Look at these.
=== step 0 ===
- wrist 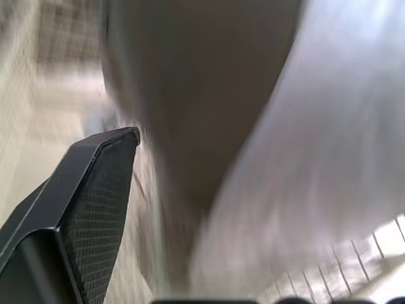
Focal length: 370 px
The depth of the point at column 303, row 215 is 7.0 cm.
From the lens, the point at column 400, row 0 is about 6.1 cm away.
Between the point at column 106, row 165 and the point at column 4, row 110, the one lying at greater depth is the point at column 4, row 110.
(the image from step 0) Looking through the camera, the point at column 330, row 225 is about 6.8 cm away.
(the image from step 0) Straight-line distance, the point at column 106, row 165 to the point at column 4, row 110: 31.2 cm.
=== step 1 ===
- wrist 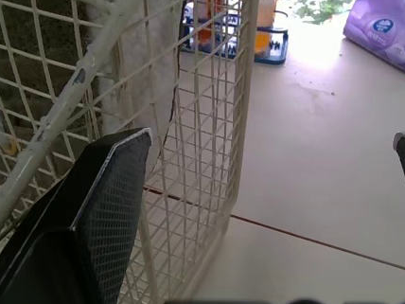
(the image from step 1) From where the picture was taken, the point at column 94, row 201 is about 6.7 cm away.
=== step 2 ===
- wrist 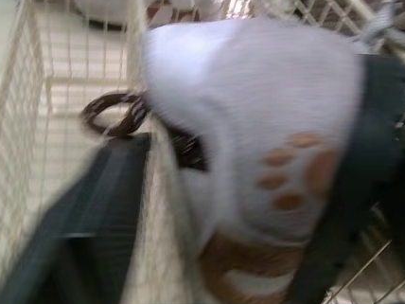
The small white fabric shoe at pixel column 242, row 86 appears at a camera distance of 7.5 cm.
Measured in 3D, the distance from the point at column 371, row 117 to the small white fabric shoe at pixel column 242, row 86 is 2.8 cm.
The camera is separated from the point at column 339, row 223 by 8.1 cm.
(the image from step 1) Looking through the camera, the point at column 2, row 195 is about 7.6 cm away.
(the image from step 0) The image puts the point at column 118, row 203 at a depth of 9.0 cm.
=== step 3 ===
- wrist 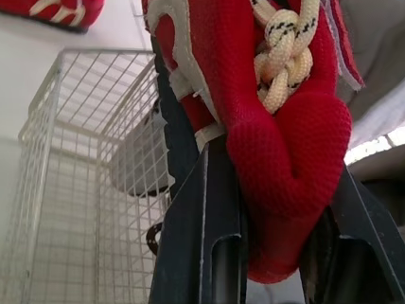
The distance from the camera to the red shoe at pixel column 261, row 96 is 7.3 cm.
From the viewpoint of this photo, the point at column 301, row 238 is 6.6 cm away.
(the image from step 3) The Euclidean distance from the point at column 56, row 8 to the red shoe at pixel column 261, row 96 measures 43.2 cm.
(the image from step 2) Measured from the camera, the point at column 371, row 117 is 7.4 cm away.
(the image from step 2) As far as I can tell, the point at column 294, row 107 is 7.2 cm from the camera.
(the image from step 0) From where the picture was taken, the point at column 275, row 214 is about 7.3 cm away.
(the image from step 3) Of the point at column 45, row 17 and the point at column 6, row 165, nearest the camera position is the point at column 6, row 165.
